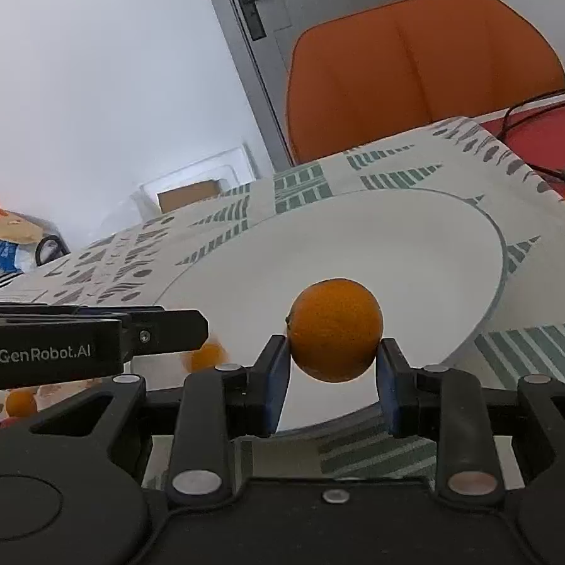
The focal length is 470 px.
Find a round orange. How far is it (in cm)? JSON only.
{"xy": [334, 323], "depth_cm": 13.2}
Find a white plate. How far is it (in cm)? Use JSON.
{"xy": [429, 254], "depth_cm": 26.7}
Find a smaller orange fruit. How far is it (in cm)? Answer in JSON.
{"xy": [19, 402], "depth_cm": 25.8}
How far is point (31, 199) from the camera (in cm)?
171.7
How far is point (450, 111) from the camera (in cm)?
77.4
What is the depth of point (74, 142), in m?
1.654
